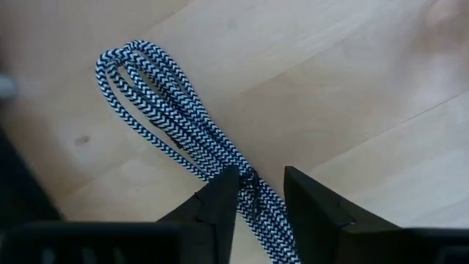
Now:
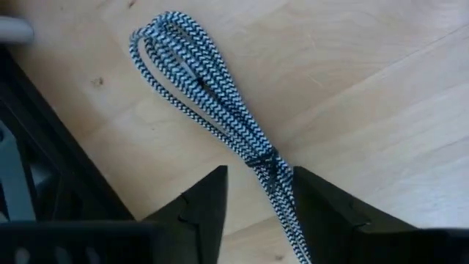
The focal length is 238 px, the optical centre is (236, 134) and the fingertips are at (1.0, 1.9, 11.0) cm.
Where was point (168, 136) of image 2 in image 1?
[153, 198]
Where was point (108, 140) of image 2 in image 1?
[88, 200]
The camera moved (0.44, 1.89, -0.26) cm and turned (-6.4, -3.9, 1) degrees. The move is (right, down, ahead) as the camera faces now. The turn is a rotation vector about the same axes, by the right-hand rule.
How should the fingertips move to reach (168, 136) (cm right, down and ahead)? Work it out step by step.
Match in image 1: (153, 198)
Lens distortion: small
Without the rotation = (153, 198) rotated by (6.4, 3.9, -1) degrees = (173, 170)
Shift in y = 170 - 136 = 34 px
Pixels from centre = 170 - 134 = 36 px
Depth = (focal length × move down - pixels from centre × move ahead) / shift = (238 × 1.89 - 36 × (-0.26)) / 34 = (449.82 - (-9.36)) / 34 = 459.18 / 34 = 13.5 cm
Right of the camera = (x - centre x) × depth / focal length = (168 - 236) × 13.5 / 238 = -3.9 cm
Down from the camera = (y - centre y) × depth / focal length = (136 - 134) × 13.5 / 238 = 0.1 cm
From the fingertips = (right, down, depth) - fingertips = (-3.9, 0.1, 13.5) - (1.0, 1.9, 11.0) = (-4.9, -1.8, 2.5) cm
Between the fingers? no
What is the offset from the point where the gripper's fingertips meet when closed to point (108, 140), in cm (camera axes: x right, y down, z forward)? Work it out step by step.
Match in image 1: (88, 200)
Lens distortion: small
Without the rotation = (88, 200) rotated by (6.4, 3.9, -1) degrees = (114, 172)
Shift in y = 172 - 140 = 32 px
Pixels from centre = 172 - 134 = 38 px
Depth = (focal length × move down - pixels from centre × move ahead) / shift = (238 × 1.89 - 38 × (-0.26)) / 32 = (449.82 - (-9.88)) / 32 = 459.7 / 32 = 14.4 cm
Right of the camera ≈ -7.9 cm
Down from the camera ≈ 0.4 cm
From the fingertips = (right, down, depth) - fingertips = (-7.9, 0.4, 14.4) - (1.0, 1.9, 11.0) = (-8.9, -1.5, 3.4) cm
Between the fingers? no
